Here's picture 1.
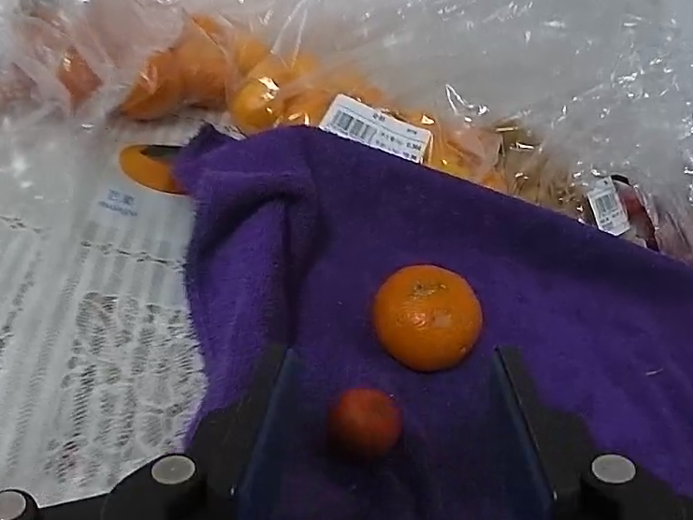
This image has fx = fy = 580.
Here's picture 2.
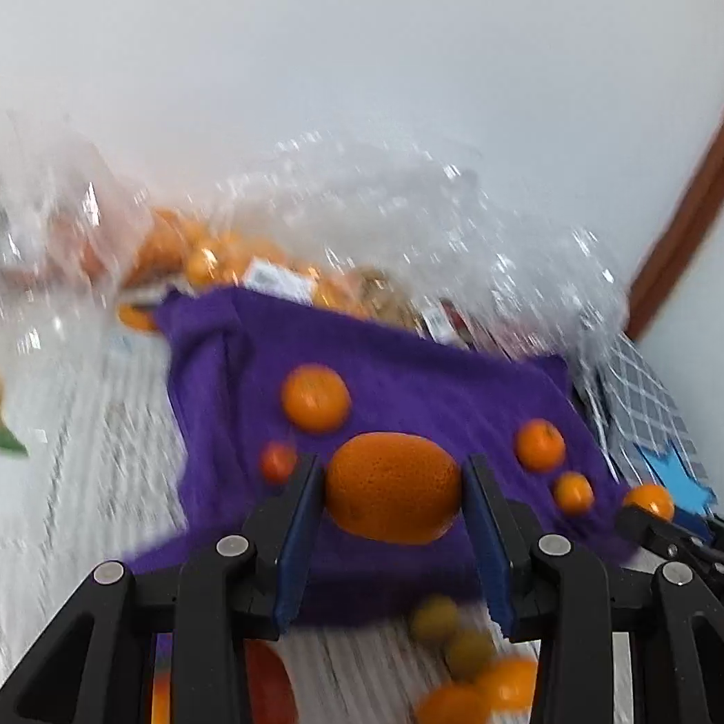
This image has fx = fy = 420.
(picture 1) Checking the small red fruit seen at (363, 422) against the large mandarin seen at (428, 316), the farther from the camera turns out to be the large mandarin.
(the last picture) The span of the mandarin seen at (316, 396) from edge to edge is 42 millimeters.
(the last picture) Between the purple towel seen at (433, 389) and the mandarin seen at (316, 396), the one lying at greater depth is the purple towel.
